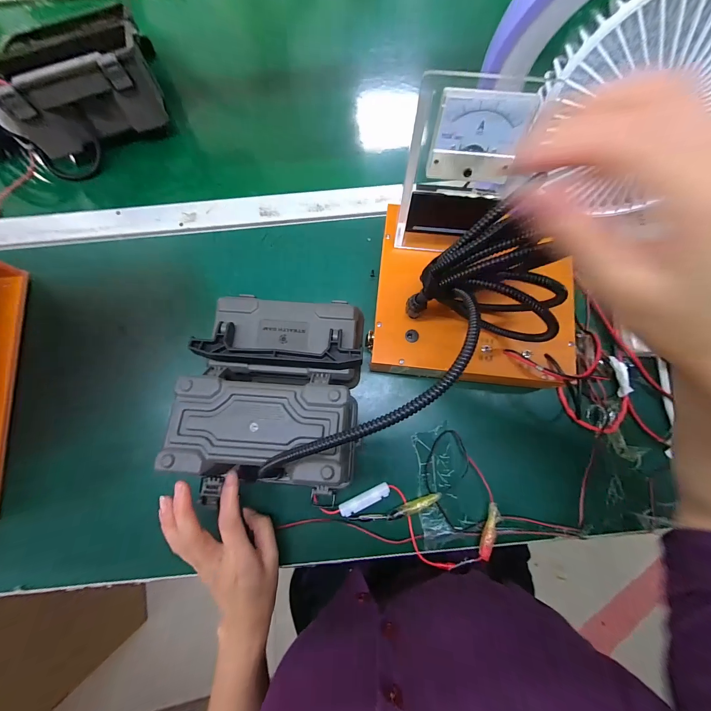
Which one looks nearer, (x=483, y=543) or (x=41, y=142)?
(x=483, y=543)

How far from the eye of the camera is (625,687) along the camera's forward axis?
18.8cm

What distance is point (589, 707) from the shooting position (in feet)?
0.59

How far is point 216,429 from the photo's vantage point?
26.5 cm

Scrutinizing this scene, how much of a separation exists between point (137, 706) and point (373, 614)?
1344 mm

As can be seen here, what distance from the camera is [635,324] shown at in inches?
5.41

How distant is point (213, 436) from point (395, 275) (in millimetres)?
231

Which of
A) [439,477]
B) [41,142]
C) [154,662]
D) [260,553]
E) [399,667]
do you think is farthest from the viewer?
[154,662]

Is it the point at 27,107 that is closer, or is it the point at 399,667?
the point at 399,667

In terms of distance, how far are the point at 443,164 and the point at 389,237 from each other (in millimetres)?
101

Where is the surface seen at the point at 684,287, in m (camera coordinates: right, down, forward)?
(0.123, -0.025, 0.115)

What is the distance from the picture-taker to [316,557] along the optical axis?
0.33m

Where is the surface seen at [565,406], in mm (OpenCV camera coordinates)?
(237, 57, 347)

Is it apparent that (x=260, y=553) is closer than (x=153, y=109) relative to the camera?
Yes

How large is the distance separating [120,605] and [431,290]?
1.18m

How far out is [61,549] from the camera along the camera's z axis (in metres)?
0.35

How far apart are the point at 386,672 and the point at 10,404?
1.541ft

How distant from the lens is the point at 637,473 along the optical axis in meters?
0.33

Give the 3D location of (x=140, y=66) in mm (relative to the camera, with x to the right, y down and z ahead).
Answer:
(-268, -360, 380)

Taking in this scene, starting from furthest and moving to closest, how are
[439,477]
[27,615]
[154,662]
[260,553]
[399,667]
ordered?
[154,662], [27,615], [439,477], [260,553], [399,667]

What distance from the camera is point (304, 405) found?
0.893 ft

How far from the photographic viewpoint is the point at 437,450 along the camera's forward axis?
0.34 m

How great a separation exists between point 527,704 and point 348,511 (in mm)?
179
